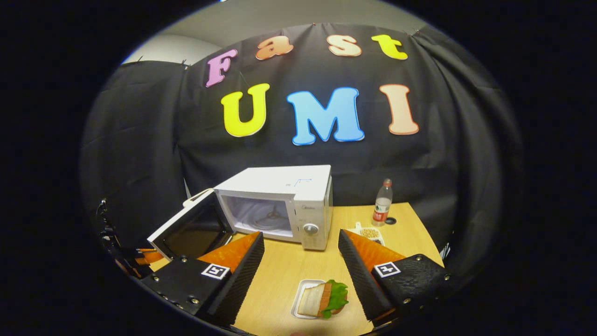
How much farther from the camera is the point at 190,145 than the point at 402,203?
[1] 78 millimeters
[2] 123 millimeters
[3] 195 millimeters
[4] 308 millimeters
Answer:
[3]
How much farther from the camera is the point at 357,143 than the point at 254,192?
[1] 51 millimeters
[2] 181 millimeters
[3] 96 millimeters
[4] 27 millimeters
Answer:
[2]
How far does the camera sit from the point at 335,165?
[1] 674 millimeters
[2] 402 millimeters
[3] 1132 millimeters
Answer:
[1]
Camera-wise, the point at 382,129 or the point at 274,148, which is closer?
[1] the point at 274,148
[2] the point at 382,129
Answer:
[2]
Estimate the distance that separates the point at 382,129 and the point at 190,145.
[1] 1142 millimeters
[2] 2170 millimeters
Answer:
[1]
